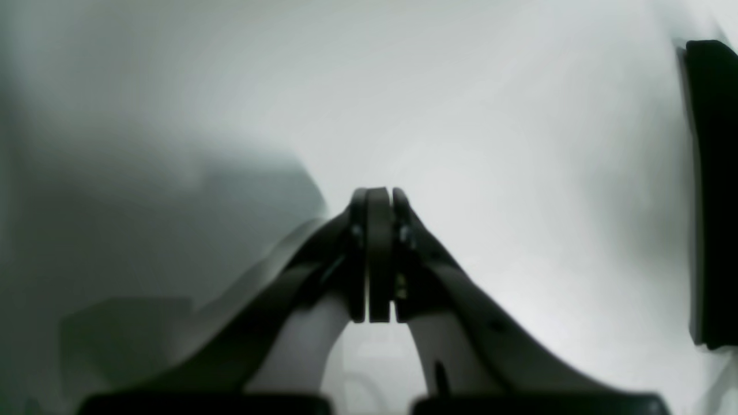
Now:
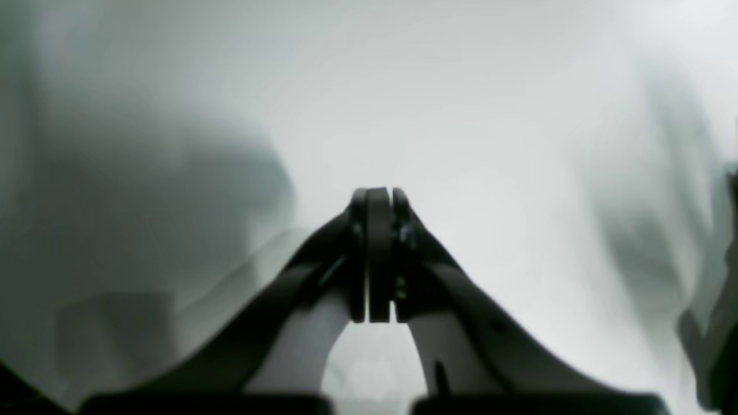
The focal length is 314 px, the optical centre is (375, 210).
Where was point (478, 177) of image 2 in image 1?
[363, 160]
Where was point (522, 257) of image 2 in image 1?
hidden
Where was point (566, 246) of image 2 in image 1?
[476, 224]
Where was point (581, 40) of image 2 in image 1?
out of view
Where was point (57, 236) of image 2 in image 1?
out of view
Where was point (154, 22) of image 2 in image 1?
out of view
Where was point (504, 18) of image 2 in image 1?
out of view
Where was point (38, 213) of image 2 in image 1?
out of view
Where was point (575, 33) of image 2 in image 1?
out of view
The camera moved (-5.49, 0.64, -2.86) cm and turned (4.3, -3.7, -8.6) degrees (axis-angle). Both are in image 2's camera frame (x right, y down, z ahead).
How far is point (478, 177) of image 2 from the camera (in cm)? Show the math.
Match in image 1: (363, 160)
Lens distortion: small
Without the rotation = (363, 160) rotated by (-4.3, 3.7, 8.6) degrees = (389, 184)
Shift in x = 389 − 478 = -89 px
Pixels from centre = 389 − 375 = 14 px
Depth = (focal length × move right − pixels from centre × move ahead) / shift = (314 × (-5.49) − 14 × (-2.86)) / (-89) = (-1723.86 − (-40.04)) / (-89) = -1683.82 / (-89) = 18.9 cm
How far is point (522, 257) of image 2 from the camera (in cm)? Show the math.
Match in image 1: hidden, so can't triangulate
Estimated depth ≈ 18.6 cm
